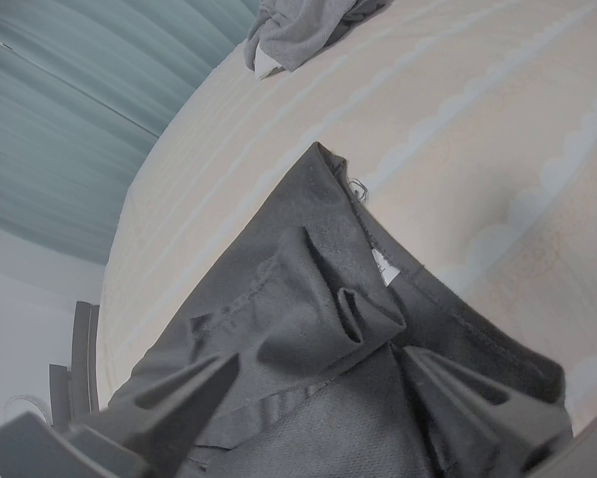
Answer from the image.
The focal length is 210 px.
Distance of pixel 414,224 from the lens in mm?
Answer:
Depth: 102 millimeters.
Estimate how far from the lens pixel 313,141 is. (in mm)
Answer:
It's roughly 169 millimeters from the lens.
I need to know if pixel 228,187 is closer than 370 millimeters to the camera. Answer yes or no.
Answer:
yes
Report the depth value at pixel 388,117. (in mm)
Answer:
It's about 132 millimeters away.
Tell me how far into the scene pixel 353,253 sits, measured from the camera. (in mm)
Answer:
117 millimeters.
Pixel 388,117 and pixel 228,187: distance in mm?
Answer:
approx 175 millimeters
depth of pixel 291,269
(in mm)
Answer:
Maybe 147 millimeters.
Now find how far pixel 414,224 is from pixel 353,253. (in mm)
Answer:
approx 38 millimeters
